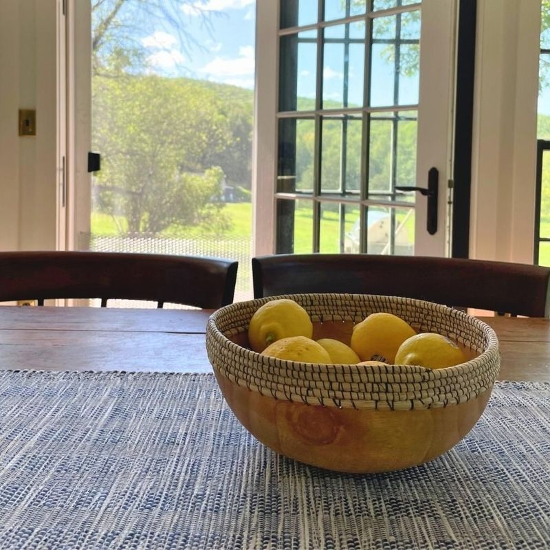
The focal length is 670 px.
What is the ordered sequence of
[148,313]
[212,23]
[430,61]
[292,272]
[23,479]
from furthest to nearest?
[212,23] → [430,61] → [292,272] → [148,313] → [23,479]

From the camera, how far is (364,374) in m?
0.48

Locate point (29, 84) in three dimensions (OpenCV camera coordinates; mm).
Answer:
(-894, -696, 2455)

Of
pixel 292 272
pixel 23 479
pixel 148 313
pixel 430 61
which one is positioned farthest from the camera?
pixel 430 61

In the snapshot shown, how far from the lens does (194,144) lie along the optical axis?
3.30m

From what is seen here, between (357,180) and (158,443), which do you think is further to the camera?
(357,180)

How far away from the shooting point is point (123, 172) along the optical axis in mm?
3176

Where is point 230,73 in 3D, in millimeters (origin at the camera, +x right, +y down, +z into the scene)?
(-217, -986, 3289)

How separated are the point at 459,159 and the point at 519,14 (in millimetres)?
487

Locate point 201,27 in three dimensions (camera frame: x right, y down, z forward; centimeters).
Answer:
(-35, -119, 322)

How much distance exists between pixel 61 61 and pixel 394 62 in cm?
123

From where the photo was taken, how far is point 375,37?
2.35m

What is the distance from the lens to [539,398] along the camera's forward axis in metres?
0.74

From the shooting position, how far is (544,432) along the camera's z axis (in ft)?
2.13

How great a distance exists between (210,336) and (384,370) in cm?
17

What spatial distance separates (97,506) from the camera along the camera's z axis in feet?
1.59

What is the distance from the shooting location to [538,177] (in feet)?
7.68

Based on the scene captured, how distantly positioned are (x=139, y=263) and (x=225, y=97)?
6.99ft

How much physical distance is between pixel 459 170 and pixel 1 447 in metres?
1.87

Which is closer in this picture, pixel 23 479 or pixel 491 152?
pixel 23 479

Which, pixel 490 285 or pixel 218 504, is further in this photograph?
pixel 490 285

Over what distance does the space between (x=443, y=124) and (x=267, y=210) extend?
825mm

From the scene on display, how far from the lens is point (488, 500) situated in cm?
51
